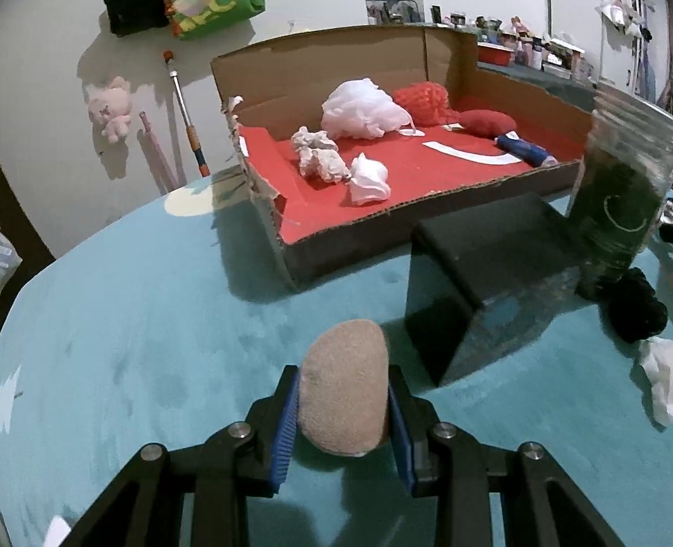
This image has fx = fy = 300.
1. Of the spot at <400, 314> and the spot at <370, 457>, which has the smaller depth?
the spot at <370, 457>
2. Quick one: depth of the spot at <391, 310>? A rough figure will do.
about 16 centimetres
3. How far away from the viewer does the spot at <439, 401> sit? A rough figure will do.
about 12 centimetres
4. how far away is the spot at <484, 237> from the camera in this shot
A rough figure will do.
about 9 centimetres
